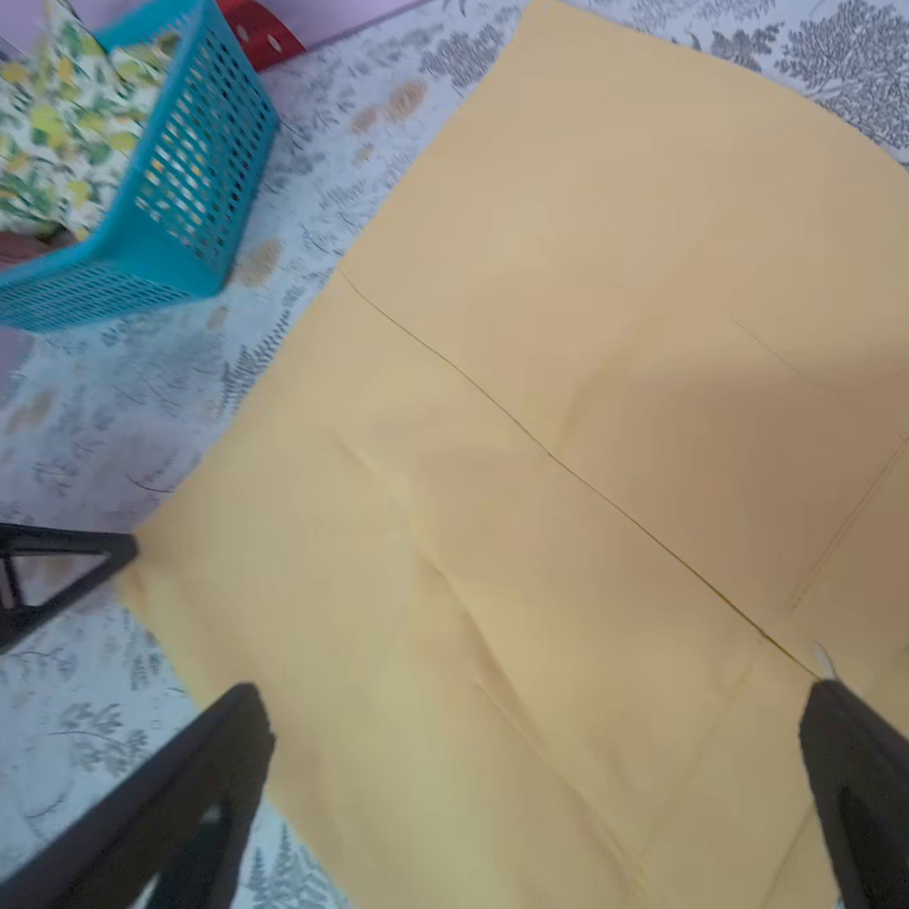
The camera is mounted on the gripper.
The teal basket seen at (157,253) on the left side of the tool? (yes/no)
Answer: yes
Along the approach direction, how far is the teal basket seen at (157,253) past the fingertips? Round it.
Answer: roughly 35 centimeters
